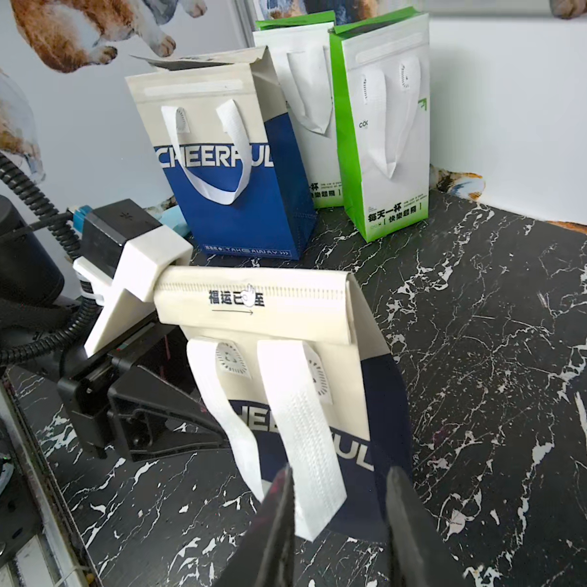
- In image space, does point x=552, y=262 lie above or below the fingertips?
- above
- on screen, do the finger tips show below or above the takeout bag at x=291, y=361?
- below
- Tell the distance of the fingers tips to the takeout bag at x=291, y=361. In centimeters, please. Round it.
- roughly 6 cm
